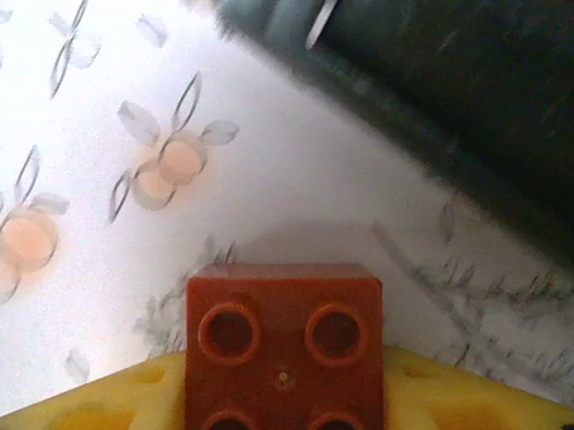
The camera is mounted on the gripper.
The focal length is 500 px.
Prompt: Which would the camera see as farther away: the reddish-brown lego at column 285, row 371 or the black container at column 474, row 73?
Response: the reddish-brown lego

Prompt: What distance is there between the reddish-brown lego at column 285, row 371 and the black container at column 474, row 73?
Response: 0.05 metres

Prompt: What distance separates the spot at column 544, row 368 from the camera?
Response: 0.10 metres

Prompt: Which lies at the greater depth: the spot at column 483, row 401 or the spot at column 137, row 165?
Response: the spot at column 137, row 165

